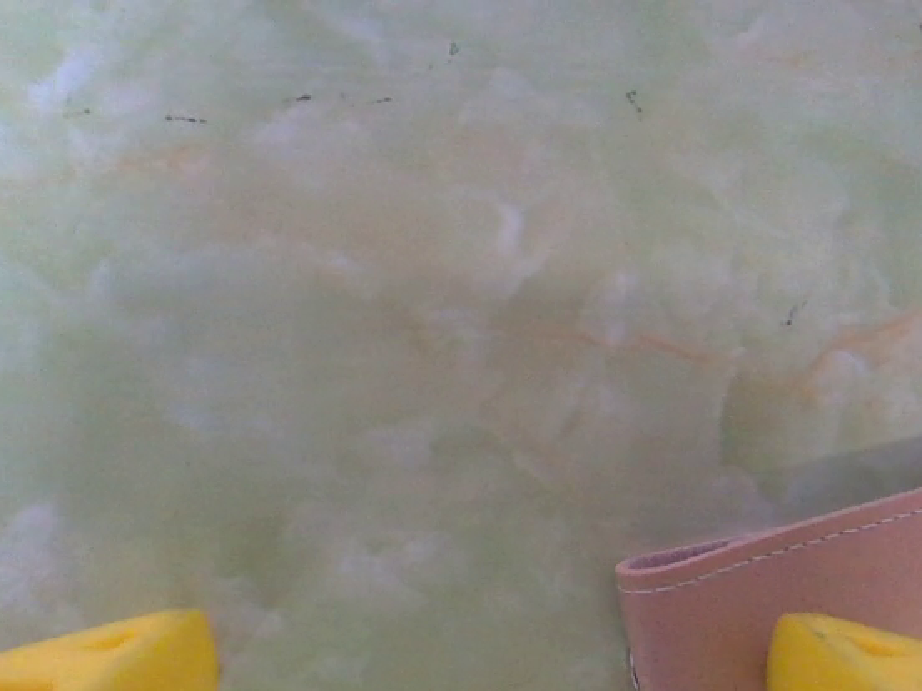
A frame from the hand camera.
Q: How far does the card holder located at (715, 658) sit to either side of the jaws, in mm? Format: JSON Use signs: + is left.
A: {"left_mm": -34}
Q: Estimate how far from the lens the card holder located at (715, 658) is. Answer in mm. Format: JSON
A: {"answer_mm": 97}
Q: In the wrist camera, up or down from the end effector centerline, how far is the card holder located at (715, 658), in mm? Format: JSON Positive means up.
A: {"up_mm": -8}
